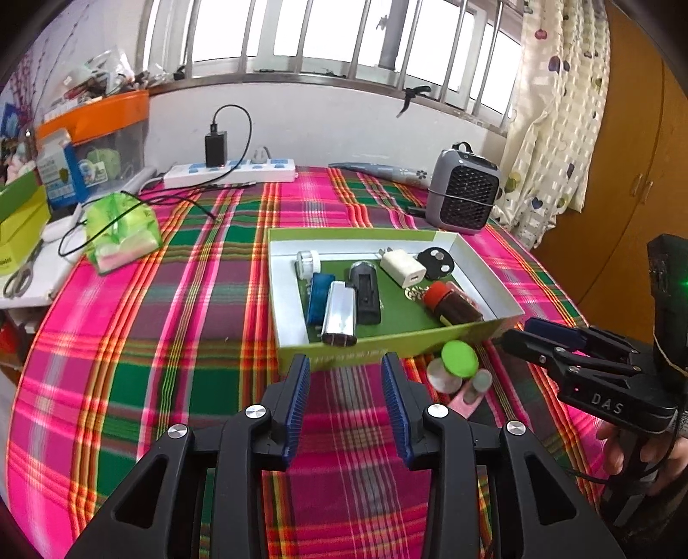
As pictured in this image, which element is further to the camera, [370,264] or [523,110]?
[523,110]

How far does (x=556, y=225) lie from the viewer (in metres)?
0.823

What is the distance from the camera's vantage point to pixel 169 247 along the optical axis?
265 millimetres

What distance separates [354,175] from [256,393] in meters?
0.493

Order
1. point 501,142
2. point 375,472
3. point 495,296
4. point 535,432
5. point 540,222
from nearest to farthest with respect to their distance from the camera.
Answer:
point 375,472
point 535,432
point 495,296
point 501,142
point 540,222

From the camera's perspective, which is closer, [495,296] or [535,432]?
[535,432]

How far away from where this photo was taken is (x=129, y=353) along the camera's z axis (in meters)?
0.162

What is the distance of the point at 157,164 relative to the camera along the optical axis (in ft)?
1.677

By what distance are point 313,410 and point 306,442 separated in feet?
0.078

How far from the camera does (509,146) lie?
57.5 cm

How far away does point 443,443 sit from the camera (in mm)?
62

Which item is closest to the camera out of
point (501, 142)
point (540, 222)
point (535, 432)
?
point (535, 432)

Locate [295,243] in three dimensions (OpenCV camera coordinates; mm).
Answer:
(-50, -52, 274)

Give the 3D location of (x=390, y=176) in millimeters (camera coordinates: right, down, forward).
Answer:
(101, -249, 525)

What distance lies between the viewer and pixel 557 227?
2.681 ft

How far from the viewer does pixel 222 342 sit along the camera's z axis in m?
0.192

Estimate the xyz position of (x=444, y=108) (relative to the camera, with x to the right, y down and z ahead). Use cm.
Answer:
(29.5, -53.5, 59.2)

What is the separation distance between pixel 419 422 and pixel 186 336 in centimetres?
19.1

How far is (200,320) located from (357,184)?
40.3 centimetres

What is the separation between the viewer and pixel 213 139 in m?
0.372

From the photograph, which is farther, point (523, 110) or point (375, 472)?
point (523, 110)

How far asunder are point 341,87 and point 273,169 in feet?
1.075

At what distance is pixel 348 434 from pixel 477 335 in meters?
0.144
